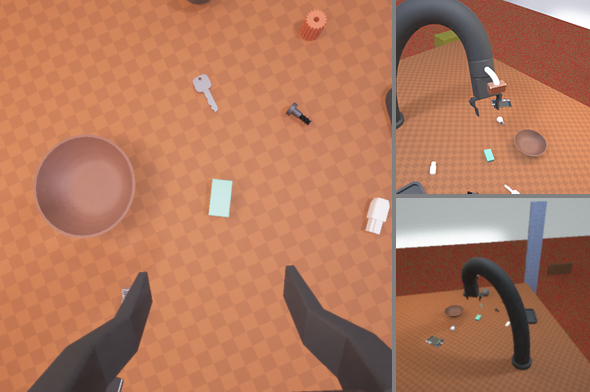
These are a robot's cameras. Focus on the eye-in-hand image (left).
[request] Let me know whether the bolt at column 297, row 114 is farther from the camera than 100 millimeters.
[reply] yes
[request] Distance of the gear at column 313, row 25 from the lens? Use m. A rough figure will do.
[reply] ~0.25 meters
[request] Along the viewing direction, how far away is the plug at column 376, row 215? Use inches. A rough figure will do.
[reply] ~9 inches
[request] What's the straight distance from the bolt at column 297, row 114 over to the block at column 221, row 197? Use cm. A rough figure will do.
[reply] ~13 centimeters
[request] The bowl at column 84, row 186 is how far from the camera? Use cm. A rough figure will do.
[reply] ~28 centimeters
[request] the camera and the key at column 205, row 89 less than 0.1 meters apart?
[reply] no
